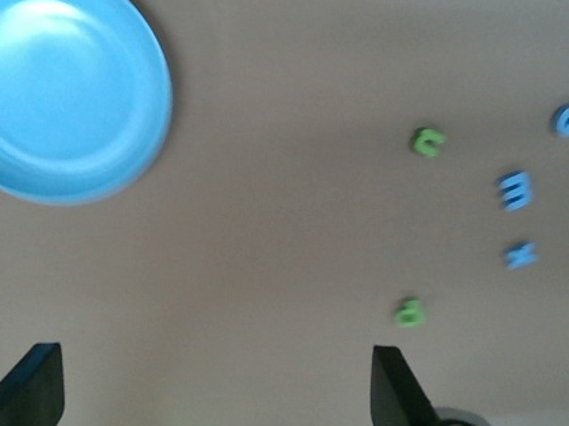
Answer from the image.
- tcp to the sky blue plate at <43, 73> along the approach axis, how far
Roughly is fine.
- 0.29 m
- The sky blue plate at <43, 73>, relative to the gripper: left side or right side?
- Left
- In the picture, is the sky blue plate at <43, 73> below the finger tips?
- No
